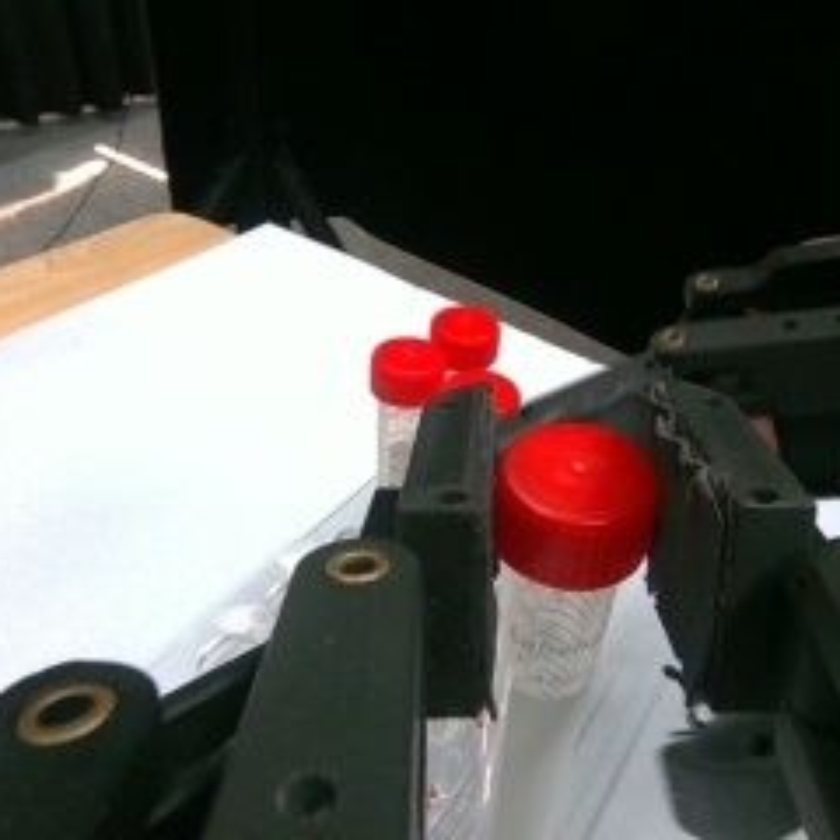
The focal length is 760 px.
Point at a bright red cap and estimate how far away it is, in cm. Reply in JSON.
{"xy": [547, 516], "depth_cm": 9.0}
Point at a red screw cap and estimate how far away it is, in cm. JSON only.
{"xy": [460, 327], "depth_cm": 22.1}
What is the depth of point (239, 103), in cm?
132.1
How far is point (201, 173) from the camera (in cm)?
138.8
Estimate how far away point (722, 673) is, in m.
0.081
